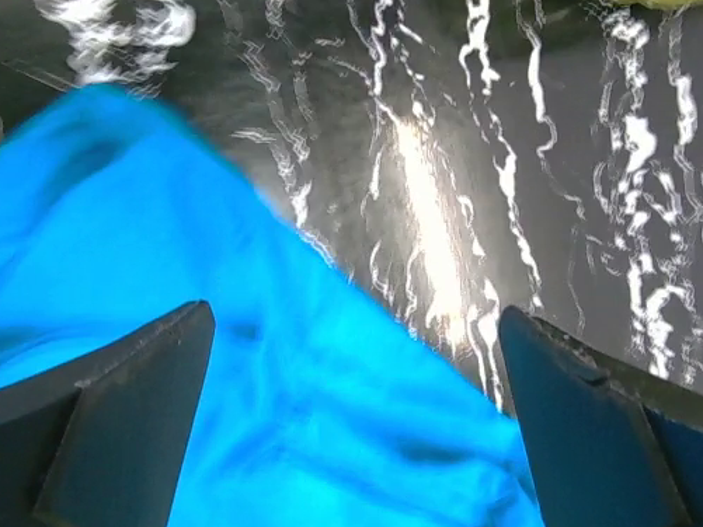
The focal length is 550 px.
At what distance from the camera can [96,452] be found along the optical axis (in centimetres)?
8.5

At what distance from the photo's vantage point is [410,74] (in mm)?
334

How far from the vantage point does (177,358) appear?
0.395 feet

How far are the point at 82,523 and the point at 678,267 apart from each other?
0.500 meters

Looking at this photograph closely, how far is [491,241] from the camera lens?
384mm

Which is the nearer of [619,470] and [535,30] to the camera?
[619,470]

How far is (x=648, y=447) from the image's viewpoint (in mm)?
73

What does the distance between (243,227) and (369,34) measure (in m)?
0.137

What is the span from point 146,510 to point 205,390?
228 mm

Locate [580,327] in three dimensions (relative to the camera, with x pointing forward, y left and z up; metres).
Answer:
(0.434, -0.183, -0.051)

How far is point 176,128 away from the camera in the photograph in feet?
0.954

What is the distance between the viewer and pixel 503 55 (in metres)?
0.355

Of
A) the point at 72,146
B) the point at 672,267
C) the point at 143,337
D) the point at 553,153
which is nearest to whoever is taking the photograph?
the point at 143,337

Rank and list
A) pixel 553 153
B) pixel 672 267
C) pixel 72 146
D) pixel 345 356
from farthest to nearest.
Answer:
pixel 672 267
pixel 553 153
pixel 345 356
pixel 72 146

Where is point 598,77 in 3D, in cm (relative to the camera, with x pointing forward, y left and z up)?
(38.8, -18.0, 13.5)

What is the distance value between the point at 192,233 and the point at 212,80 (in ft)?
0.276

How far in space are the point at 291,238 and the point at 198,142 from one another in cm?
7.6

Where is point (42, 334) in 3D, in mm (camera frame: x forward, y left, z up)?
(288, 161, -37)

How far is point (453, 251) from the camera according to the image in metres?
0.373

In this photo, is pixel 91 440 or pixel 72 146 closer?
pixel 91 440

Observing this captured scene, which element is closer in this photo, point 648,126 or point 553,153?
point 553,153

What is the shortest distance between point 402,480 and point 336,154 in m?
0.236

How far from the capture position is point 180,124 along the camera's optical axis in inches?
11.47
